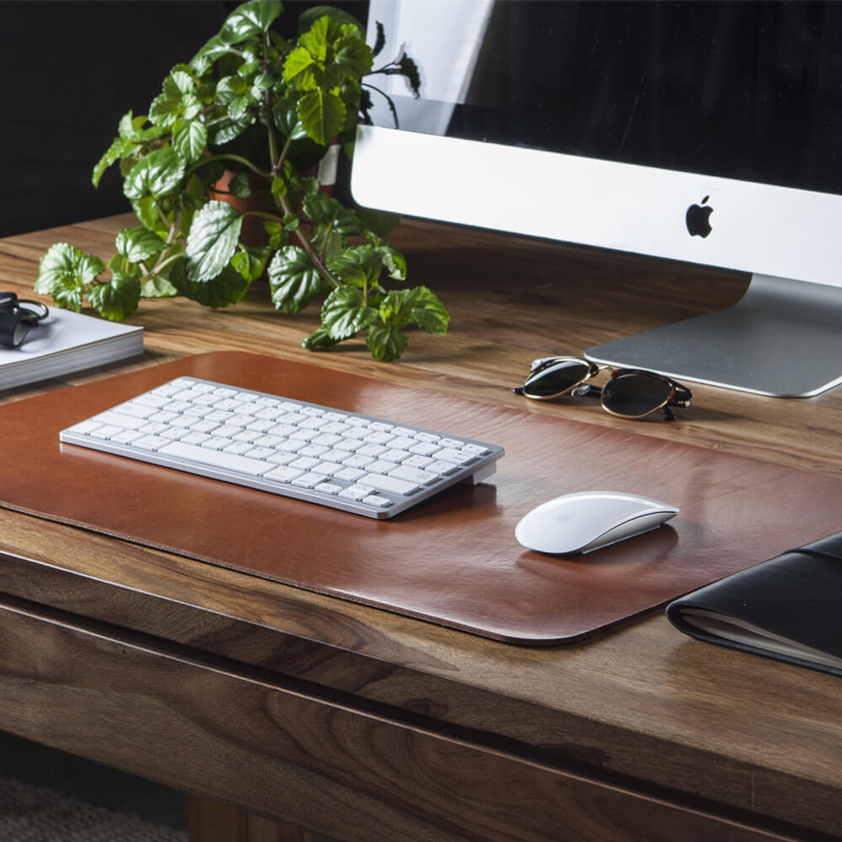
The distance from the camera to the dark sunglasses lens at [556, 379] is 149.6 cm.
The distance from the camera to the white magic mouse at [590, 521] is 118.4 cm.
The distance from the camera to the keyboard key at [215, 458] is 129.5 cm.
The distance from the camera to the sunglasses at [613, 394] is 147.4 cm.
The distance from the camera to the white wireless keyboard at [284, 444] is 131.7 cm.
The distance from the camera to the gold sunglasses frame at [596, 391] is 151.3 cm.
